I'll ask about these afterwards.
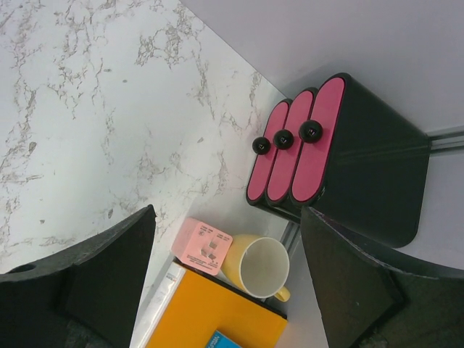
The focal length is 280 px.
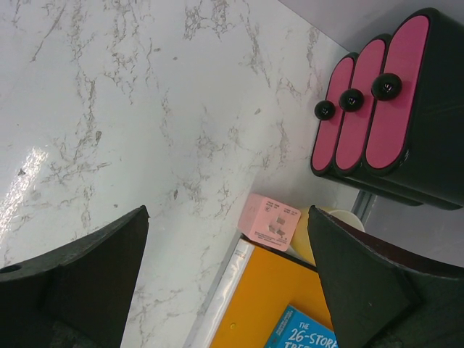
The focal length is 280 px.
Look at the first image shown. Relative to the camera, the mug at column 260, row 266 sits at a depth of 42.3 centimeters.
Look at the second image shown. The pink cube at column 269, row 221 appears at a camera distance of 37.5 centimeters.
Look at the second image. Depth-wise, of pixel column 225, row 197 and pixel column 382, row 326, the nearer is pixel column 382, row 326.
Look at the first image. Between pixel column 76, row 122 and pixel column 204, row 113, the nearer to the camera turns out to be pixel column 76, row 122.
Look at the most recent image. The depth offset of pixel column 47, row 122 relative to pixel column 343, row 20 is -6.8 centimeters.
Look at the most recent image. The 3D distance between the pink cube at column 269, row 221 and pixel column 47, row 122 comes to 31.5 centimeters.
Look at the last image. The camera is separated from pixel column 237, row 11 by 42.8 centimeters.
